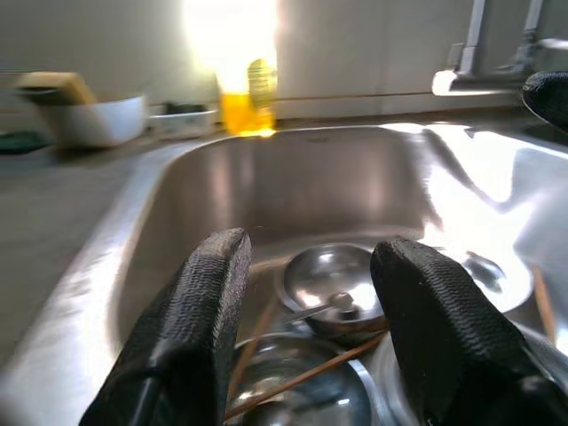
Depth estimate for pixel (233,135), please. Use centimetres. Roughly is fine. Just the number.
48
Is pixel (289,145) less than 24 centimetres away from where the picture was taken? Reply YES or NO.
NO
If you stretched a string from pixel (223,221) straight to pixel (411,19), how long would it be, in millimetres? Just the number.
402
